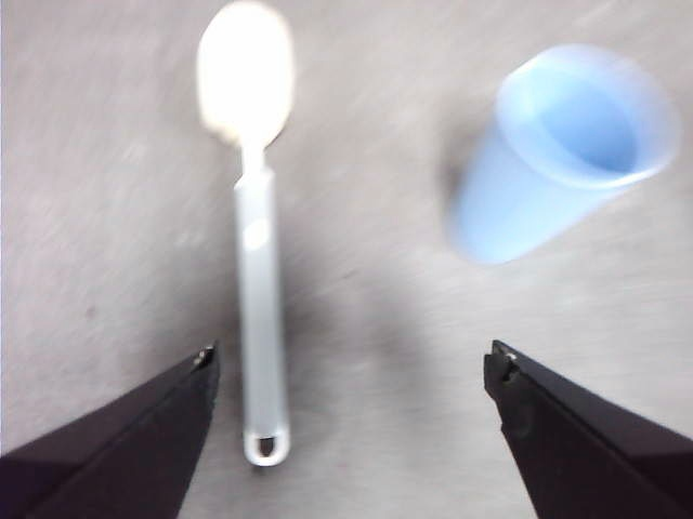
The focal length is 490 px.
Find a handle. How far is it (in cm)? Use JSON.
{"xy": [265, 433], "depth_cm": 25.0}
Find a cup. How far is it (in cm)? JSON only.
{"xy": [583, 127], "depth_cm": 28.0}
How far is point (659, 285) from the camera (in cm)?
34.4
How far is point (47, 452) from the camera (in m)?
0.08
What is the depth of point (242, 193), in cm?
31.3
